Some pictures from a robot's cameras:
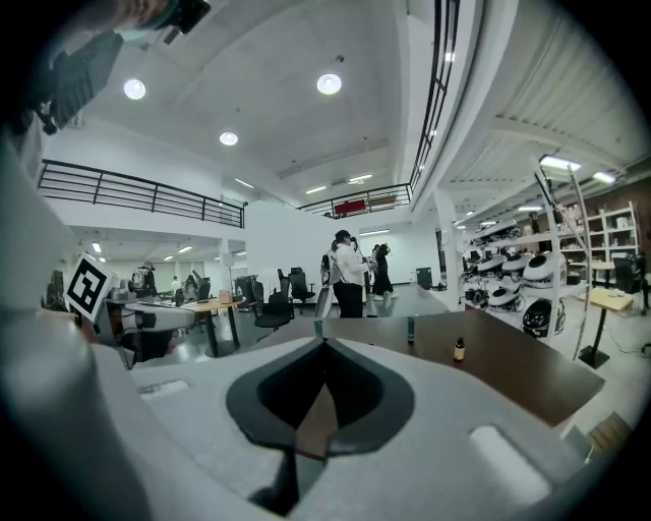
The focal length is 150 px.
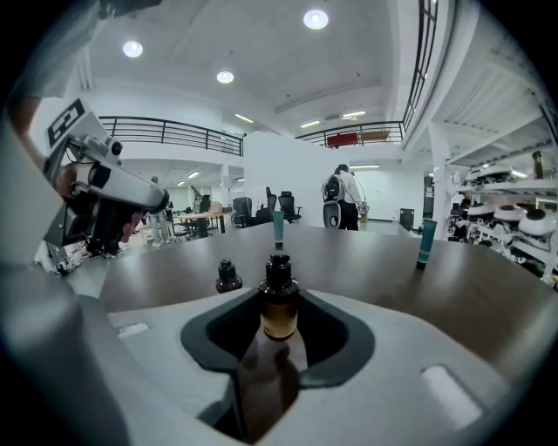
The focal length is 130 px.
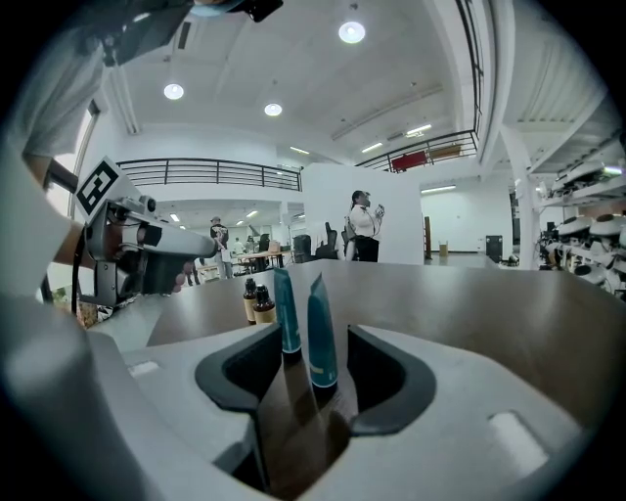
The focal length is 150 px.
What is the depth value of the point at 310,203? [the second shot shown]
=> Around 12.1ft.
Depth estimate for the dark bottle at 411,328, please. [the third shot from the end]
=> Around 1.7ft.
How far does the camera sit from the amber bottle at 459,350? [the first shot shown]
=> Around 1.1ft.
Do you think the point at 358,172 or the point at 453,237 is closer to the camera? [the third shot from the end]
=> The point at 453,237.
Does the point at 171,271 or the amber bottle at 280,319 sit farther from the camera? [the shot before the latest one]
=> The point at 171,271.
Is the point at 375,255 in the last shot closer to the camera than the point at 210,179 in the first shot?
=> Yes.
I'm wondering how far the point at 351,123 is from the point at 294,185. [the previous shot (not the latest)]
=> Around 19.4ft.
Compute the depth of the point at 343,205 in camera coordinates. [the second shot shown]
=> Around 5.9ft.
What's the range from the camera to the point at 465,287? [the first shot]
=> Around 6.9ft.
